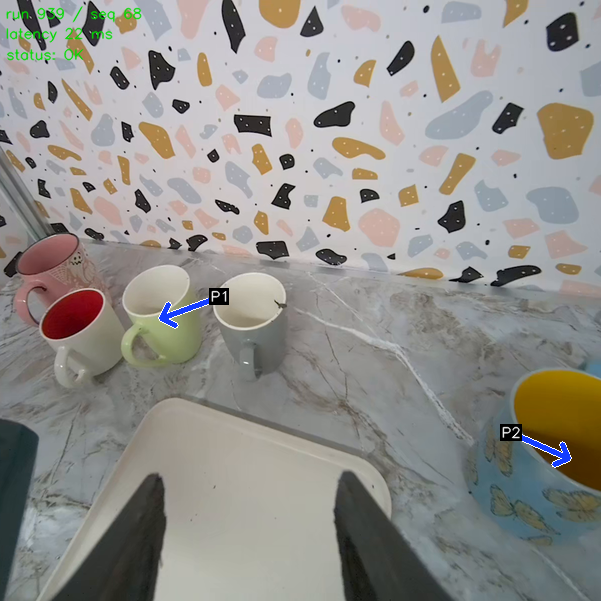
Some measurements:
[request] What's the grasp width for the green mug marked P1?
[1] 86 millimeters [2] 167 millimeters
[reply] 1
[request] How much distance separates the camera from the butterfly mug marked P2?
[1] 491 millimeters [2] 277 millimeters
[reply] 2
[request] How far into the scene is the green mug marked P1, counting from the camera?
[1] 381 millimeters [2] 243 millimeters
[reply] 1
